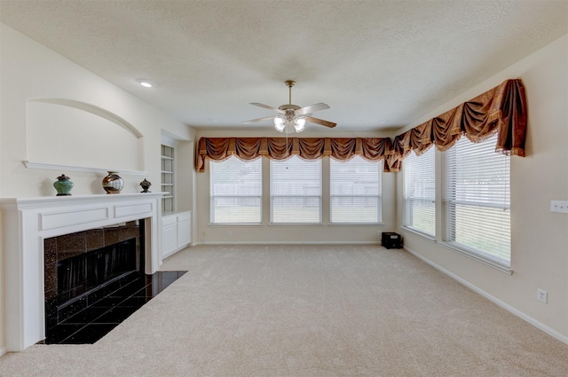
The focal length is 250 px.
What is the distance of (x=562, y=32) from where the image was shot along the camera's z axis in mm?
2107

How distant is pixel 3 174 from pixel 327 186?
16.3 feet

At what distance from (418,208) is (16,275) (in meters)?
5.64

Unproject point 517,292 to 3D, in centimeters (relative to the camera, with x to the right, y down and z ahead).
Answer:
(245, 109, 263)

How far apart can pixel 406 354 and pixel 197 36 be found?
3.15 meters

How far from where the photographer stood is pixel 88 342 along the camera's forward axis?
217 centimetres

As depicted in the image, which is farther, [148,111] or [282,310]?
[148,111]

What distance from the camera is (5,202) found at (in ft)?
6.48

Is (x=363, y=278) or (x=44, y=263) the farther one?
(x=363, y=278)

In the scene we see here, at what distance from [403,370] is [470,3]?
267 cm

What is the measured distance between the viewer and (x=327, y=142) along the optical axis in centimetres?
562

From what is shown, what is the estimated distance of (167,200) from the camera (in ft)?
17.8

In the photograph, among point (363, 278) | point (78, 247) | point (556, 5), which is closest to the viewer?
point (556, 5)

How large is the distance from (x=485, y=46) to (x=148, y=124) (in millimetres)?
4295

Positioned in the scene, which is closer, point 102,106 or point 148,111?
point 102,106

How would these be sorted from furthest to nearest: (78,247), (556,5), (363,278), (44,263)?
(363,278) > (78,247) > (44,263) > (556,5)

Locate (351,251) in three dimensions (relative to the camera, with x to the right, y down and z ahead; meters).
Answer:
(1.37, 1.29, 5.12)

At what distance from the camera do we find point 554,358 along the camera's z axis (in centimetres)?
196

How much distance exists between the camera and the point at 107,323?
248 centimetres

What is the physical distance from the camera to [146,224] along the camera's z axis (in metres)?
3.88

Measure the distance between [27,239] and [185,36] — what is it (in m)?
2.15

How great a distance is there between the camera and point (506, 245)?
9.38 ft

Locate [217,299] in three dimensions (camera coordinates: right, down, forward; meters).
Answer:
(-0.79, 1.32, 2.99)
